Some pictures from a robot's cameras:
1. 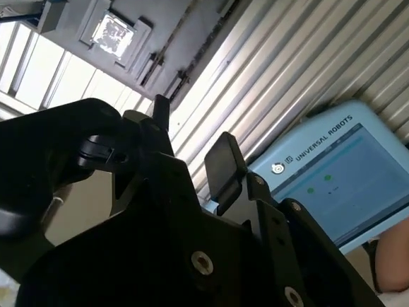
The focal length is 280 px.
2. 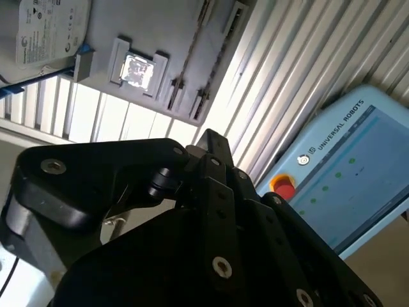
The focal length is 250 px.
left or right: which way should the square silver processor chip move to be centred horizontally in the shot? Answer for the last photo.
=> right
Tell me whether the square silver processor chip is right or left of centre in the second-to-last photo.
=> left
